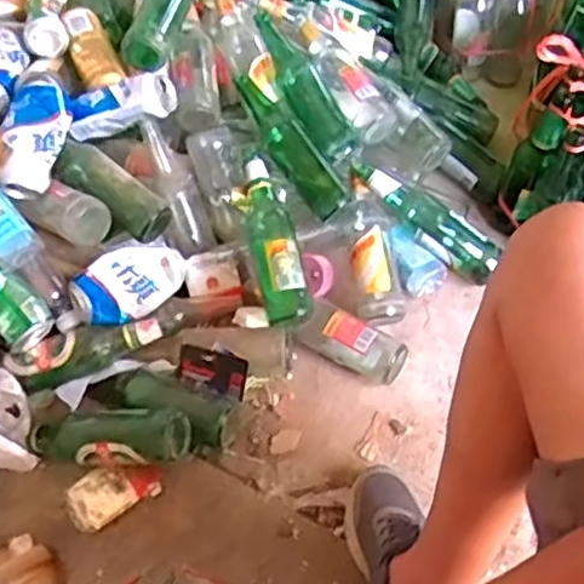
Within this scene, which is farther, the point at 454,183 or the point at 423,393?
the point at 454,183

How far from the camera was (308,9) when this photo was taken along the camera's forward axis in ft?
4.352

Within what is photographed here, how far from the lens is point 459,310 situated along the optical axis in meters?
1.166

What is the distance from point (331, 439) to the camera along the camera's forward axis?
1056 mm

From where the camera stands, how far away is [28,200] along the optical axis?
1060 millimetres

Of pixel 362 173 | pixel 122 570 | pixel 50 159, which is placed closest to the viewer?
pixel 122 570

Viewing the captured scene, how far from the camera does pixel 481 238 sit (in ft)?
3.767

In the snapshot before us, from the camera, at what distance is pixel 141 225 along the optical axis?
1.109m

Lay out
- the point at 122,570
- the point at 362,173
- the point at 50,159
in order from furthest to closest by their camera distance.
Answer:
the point at 362,173 → the point at 50,159 → the point at 122,570

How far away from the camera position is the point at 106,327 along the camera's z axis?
107.0cm

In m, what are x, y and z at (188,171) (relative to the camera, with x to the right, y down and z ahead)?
(-0.161, -0.189, 1.200)

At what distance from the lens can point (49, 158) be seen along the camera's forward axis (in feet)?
3.433

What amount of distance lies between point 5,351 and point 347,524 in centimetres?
50.4

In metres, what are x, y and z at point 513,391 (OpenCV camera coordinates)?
(0.189, 0.085, 0.647)

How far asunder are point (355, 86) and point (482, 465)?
0.718m

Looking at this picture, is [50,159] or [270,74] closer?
[50,159]

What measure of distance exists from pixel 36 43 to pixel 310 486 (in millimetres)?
762

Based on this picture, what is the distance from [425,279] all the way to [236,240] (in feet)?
0.989

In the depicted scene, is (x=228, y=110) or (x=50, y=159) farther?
(x=228, y=110)

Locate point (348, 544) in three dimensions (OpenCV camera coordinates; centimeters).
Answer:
(7.0, 31.1, 95.0)

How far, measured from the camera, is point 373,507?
939 millimetres

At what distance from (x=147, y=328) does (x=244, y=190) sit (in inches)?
9.42

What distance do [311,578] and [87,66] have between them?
79.2 centimetres
